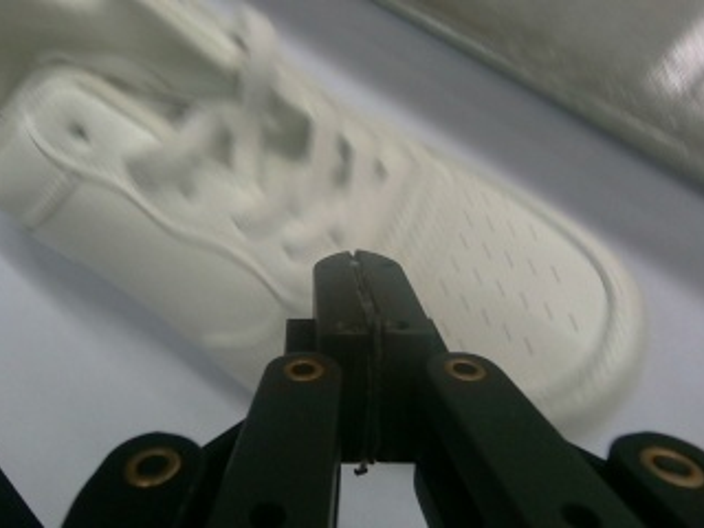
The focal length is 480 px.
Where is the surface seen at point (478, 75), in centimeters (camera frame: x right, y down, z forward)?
(6.3, -9.5, 24.7)

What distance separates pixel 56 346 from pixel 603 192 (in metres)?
0.251

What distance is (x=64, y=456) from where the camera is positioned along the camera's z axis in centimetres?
18.2

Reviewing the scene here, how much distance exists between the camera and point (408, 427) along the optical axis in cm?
8.0

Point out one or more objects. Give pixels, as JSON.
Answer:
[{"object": "blurred white sneaker", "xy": [177, 188]}]

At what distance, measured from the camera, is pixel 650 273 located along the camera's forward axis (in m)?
0.208

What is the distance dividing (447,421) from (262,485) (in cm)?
2.7

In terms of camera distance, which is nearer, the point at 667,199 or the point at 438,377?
the point at 438,377

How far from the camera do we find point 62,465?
0.592 feet

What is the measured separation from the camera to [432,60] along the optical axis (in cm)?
25.1

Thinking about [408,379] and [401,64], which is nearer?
[408,379]

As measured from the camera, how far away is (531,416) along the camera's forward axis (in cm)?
6.3

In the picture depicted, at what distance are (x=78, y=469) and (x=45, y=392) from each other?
36 mm

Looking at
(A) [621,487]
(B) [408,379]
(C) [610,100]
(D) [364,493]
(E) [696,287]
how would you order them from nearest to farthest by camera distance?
(A) [621,487] → (B) [408,379] → (D) [364,493] → (E) [696,287] → (C) [610,100]

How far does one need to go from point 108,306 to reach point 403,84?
0.178 meters

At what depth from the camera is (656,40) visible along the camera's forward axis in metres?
0.250

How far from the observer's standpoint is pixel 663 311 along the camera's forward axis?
20.2 centimetres

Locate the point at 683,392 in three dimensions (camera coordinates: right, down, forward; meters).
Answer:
(0.124, 0.049, 0.191)
